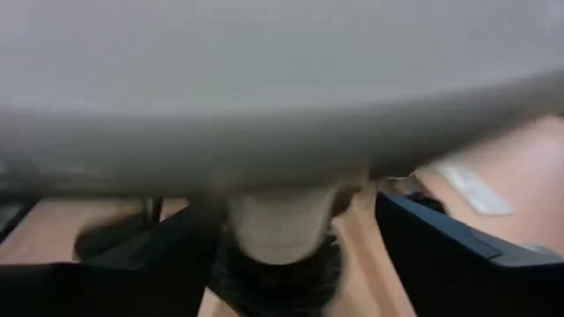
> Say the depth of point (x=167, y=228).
77 mm
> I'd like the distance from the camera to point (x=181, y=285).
73 mm
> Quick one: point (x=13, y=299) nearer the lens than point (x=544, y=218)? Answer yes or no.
yes
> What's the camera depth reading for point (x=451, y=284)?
67 mm
